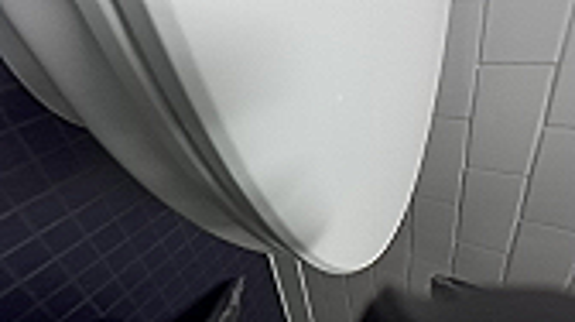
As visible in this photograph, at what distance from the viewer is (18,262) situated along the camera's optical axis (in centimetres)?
44.3

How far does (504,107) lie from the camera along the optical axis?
0.397 m

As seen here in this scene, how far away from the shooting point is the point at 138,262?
0.591 meters

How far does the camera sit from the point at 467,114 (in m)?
0.428

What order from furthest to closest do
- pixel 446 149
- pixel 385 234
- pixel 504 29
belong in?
pixel 446 149 → pixel 504 29 → pixel 385 234

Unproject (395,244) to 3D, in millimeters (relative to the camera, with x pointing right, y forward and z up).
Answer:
(229, 626, -154)

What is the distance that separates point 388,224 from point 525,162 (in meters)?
0.265

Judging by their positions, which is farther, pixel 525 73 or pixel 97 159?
pixel 97 159

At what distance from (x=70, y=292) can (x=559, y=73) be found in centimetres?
75.4

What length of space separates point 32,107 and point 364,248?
1.577 ft

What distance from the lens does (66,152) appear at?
0.470 m

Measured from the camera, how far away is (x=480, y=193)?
1.536ft

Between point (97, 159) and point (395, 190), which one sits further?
point (97, 159)

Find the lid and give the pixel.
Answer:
(316, 111)

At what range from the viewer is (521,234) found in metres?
0.459

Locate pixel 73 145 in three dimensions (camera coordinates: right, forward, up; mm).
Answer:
(-327, 476, 37)

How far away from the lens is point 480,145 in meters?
0.436
